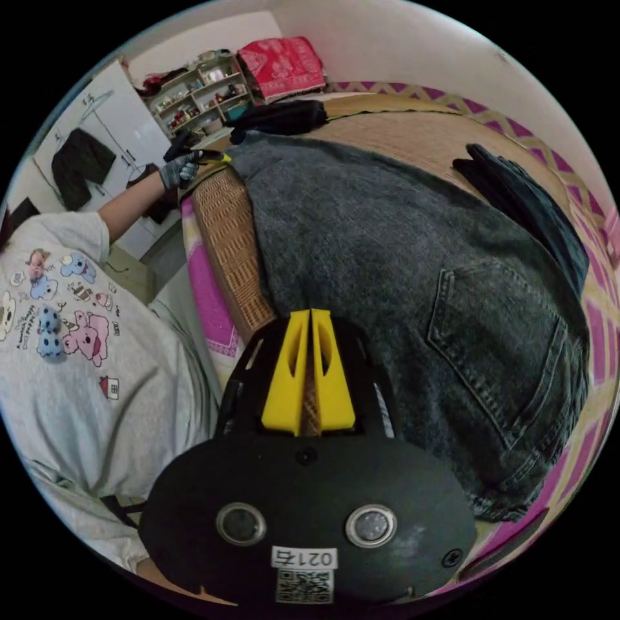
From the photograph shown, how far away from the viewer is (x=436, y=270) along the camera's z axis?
184 mm

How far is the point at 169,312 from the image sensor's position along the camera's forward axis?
0.463 meters

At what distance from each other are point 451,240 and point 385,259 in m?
0.110

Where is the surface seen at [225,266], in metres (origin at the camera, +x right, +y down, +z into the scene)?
(-0.147, -0.082, 0.285)

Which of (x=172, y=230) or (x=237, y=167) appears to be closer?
(x=237, y=167)

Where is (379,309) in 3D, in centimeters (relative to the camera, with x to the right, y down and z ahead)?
(7.0, -0.6, 18.4)

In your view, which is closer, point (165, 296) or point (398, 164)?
point (398, 164)

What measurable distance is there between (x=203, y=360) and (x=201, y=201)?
1.376 feet

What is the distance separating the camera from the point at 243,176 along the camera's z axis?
369 mm

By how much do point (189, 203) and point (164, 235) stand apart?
244.3 centimetres

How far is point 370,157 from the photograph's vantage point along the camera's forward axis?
30.1cm

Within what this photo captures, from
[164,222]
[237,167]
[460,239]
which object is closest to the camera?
[460,239]

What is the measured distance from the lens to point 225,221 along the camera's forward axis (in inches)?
13.08

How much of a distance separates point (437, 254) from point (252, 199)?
34.8cm

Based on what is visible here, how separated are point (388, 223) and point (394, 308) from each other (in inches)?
5.13

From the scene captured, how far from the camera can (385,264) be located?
202mm

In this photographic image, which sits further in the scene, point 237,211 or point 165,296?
point 165,296

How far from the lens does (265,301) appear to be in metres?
0.242

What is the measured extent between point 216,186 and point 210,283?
13.78 inches

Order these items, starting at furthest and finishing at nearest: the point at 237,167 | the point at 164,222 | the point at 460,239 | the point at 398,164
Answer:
the point at 164,222, the point at 237,167, the point at 398,164, the point at 460,239

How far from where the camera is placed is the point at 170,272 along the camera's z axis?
179.3cm

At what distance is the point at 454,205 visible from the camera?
21.5 centimetres

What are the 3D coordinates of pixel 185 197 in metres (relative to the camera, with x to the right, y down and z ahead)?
(-0.423, -0.391, 0.454)
